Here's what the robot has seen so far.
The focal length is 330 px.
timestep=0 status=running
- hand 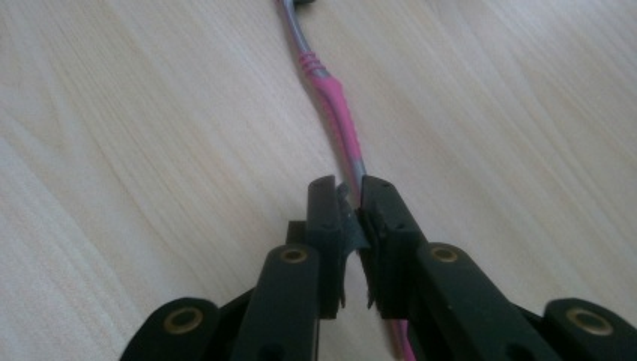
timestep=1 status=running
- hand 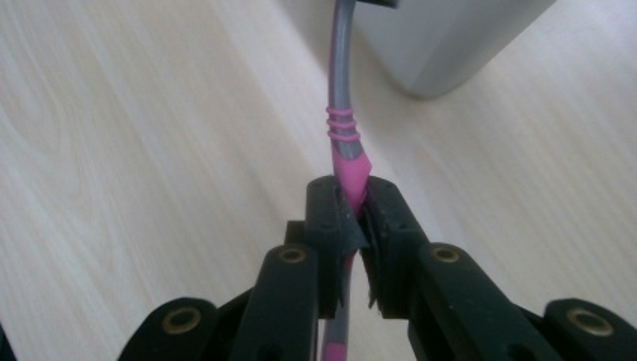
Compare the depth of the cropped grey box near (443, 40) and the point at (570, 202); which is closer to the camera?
cropped grey box near (443, 40)
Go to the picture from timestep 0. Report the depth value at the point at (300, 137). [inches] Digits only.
5.5
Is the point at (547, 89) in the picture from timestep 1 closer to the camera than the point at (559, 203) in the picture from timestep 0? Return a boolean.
False
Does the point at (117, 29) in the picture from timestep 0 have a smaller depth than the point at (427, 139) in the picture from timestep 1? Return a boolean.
True
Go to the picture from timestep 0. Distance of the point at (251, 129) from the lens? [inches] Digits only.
5.4
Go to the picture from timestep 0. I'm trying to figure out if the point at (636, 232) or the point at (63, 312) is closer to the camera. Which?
point at (63, 312)
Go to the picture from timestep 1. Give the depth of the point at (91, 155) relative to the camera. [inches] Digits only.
7.7
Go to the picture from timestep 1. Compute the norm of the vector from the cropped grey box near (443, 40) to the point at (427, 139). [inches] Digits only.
2.7
